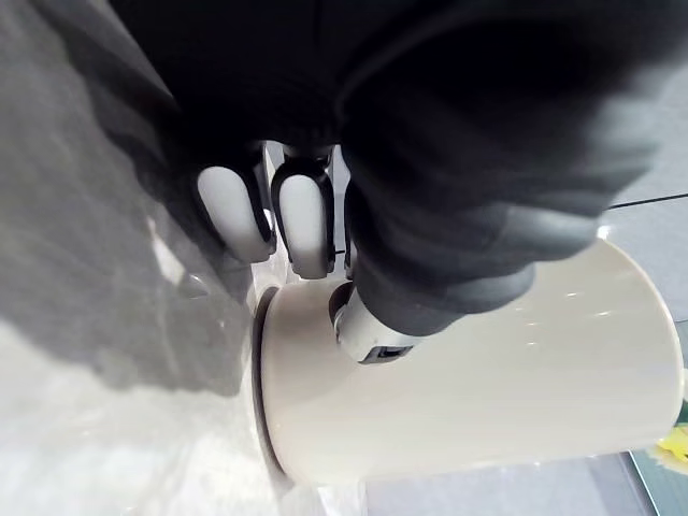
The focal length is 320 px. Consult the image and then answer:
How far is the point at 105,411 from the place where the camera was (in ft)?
0.189

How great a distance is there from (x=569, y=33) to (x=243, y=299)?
116 mm

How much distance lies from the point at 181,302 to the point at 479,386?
0.327 feet

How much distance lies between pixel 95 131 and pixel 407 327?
0.080 m

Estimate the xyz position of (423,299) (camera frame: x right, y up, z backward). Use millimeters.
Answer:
(16, -7, -73)

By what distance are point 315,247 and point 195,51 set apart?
6.0 centimetres

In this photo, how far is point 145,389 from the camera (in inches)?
2.68

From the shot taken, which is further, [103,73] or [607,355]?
[607,355]

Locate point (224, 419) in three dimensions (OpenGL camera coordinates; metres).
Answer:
(-0.039, -0.046, -0.100)

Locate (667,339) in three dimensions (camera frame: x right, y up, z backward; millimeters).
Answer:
(105, -24, -109)

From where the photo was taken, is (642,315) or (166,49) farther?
(642,315)

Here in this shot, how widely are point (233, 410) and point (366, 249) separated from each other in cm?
7.3

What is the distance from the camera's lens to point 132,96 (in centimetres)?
7.8

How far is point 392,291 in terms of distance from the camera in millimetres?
75

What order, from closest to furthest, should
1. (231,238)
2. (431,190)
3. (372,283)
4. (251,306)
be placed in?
(431,190) < (372,283) < (231,238) < (251,306)

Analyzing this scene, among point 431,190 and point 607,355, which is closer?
point 431,190

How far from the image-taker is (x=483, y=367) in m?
0.114

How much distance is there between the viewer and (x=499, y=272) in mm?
65

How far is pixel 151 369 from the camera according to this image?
71 millimetres

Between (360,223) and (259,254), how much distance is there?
2.02 inches

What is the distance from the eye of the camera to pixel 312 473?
0.129 m

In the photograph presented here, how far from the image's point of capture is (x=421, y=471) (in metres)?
0.131

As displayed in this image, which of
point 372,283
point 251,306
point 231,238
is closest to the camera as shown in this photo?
point 372,283
